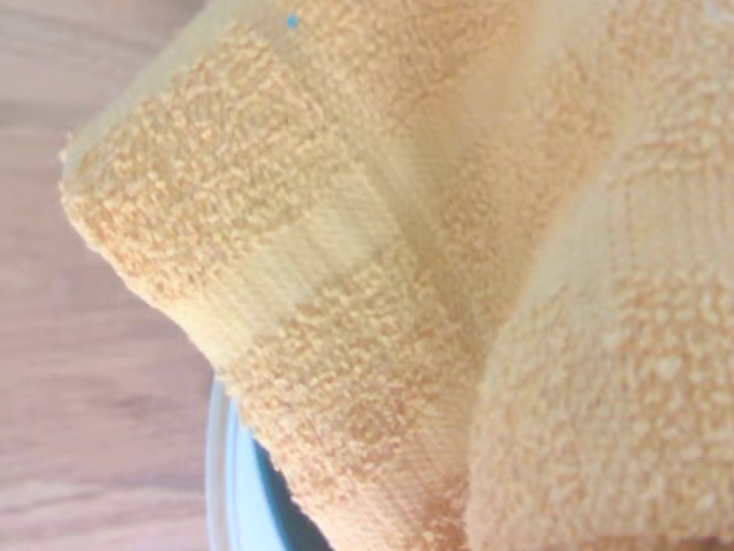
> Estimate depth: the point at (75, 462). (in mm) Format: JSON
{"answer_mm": 194}
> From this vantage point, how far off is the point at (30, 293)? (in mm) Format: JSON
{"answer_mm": 192}
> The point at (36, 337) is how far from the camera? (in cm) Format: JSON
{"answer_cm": 19.3}
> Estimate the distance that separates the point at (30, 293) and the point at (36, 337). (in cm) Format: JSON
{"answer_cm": 1.2}
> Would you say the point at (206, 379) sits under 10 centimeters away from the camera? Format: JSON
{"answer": false}
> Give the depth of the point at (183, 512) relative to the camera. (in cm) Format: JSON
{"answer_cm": 19.5}
